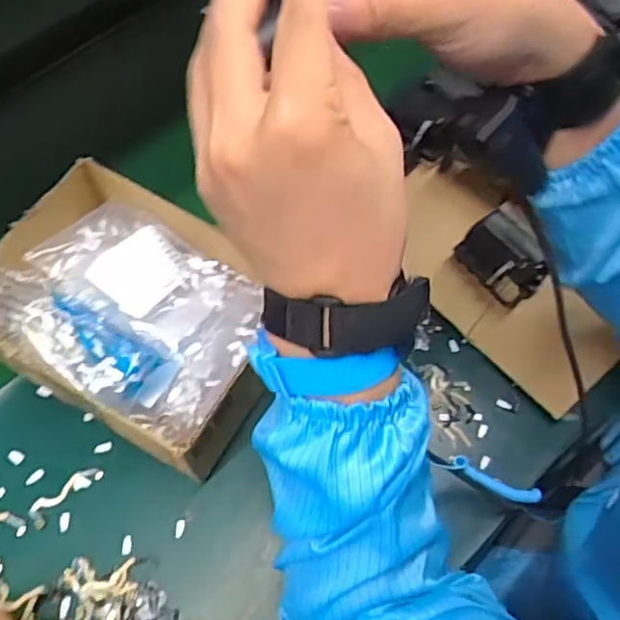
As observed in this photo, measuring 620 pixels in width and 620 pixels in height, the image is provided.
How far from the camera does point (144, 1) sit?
75.4cm

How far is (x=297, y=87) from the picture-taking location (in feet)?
0.716

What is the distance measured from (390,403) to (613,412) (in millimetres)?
290

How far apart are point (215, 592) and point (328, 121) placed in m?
0.344

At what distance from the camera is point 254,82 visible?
23.7 cm

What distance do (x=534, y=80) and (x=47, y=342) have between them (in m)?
0.320

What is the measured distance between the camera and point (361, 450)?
0.280 m

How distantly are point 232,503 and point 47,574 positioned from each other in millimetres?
135

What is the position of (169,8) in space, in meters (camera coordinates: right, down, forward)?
(-0.168, -0.361, 0.738)

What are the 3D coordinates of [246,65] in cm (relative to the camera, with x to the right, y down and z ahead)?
(-2.4, -9.3, 23.4)

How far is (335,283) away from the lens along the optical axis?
25.1 centimetres

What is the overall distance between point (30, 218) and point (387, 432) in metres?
0.309

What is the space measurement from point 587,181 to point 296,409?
0.219m

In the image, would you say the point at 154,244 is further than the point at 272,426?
Yes

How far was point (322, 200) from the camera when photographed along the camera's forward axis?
0.228 m

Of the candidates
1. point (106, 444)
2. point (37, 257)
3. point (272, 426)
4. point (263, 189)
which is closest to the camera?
point (263, 189)

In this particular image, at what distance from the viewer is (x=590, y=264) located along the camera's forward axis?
1.277 feet

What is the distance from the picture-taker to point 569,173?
36.1 cm

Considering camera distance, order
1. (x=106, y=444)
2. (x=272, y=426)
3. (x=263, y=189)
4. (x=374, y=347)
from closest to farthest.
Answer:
(x=263, y=189), (x=374, y=347), (x=272, y=426), (x=106, y=444)

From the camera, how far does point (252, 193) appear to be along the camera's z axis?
0.227 m

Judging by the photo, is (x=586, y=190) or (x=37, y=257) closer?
(x=586, y=190)

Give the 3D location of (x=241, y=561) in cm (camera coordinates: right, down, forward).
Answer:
(-4.9, 17.9, 43.8)

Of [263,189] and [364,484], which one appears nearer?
[263,189]
